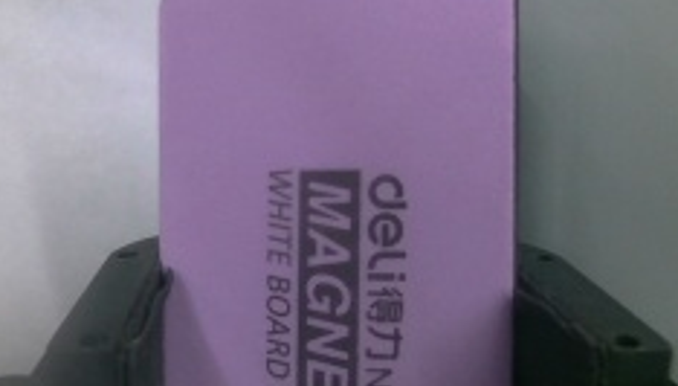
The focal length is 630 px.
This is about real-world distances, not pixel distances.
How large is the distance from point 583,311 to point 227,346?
0.145ft

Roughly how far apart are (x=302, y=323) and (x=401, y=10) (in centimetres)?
4.1

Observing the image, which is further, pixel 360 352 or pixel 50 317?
pixel 50 317

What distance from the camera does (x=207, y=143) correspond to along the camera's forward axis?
8.1 centimetres

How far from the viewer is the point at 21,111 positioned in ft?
0.533

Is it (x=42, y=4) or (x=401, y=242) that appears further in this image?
(x=42, y=4)

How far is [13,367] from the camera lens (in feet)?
0.411

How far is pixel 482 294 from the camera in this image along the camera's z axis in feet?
0.270

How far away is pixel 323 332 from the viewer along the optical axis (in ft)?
0.269

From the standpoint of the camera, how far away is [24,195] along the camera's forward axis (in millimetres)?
149

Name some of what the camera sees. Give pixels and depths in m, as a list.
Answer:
- eraser (331, 230): 0.081 m

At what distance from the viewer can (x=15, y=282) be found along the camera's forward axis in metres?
0.136

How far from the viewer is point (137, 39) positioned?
0.190m

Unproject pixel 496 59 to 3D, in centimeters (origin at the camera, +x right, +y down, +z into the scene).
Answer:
(1.9, -1.6, 8.0)

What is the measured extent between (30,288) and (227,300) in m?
0.078

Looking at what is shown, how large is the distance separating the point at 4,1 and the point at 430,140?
6.28 inches

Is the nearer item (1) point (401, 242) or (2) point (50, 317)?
(1) point (401, 242)

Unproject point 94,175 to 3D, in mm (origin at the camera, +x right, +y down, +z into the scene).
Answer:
(-64, -5, 158)
